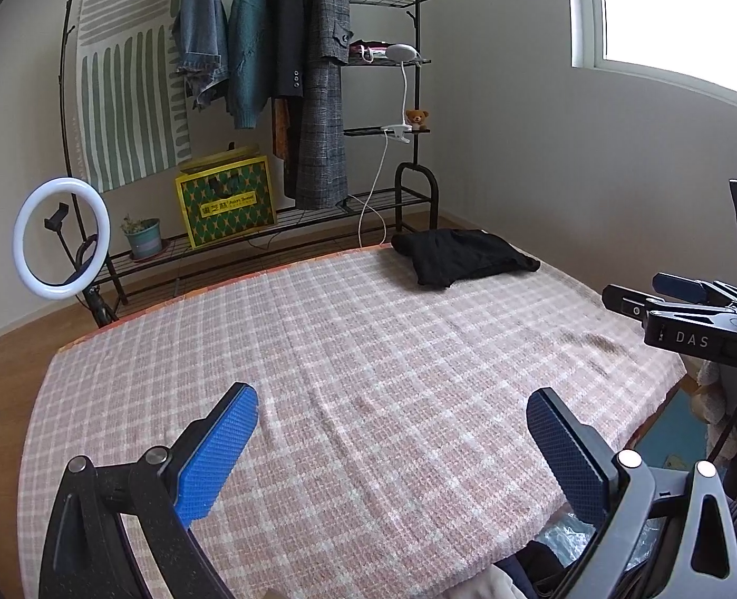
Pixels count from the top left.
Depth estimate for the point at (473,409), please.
About 34.6 cm
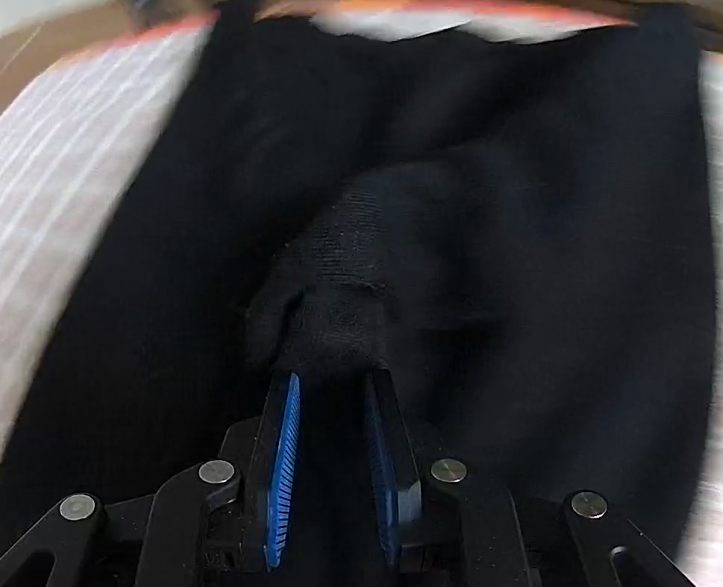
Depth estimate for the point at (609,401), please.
About 11.7 cm
